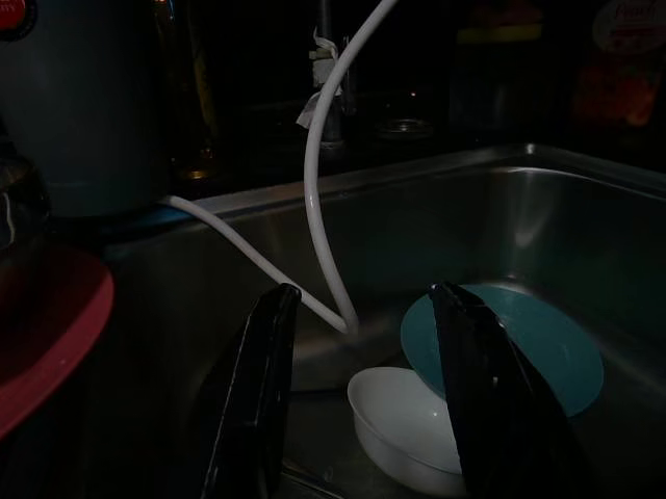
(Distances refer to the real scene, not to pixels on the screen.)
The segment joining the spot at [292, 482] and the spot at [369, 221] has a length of 10 inches.
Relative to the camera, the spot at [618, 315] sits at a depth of 18 inches.
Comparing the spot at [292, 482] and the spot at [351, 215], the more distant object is the spot at [351, 215].
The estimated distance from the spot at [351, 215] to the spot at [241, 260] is 5 inches.
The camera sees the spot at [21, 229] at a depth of 7 inches.
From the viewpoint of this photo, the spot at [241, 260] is 16 inches away.
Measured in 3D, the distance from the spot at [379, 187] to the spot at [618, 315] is 11 inches.
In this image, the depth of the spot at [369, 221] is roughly 18 inches.
